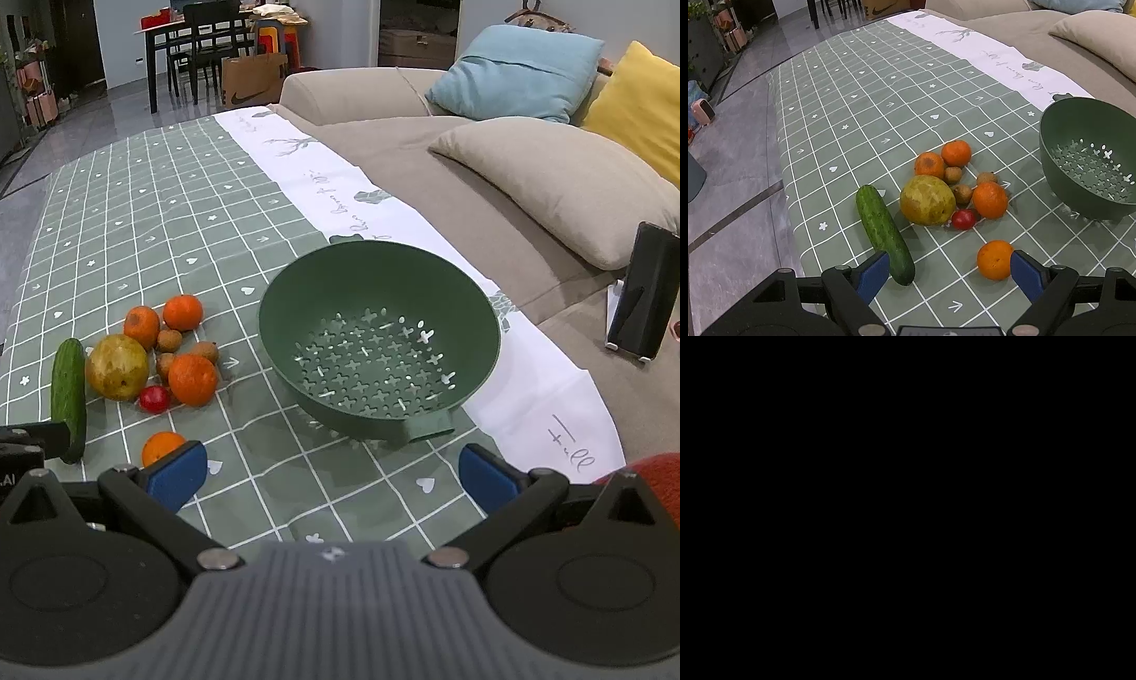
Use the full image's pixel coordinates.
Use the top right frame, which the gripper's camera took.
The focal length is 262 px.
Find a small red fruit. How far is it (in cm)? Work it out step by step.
Location: (963, 219)
Opposite edges: (951, 220), (977, 220)
Span in the image = 977 - 951 = 26 px
Real span ≈ 3.1 cm
Distance = focal length · real span / span in the image = 262 · 3.1 / 26 = 31.2 cm
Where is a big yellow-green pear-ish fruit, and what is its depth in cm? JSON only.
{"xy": [927, 199], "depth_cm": 29.2}
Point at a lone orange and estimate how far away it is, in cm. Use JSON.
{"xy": [994, 259], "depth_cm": 26.7}
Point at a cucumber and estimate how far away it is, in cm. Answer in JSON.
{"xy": [884, 233], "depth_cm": 29.3}
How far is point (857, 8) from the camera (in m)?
2.474
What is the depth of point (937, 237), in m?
0.324
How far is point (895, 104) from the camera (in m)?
0.489
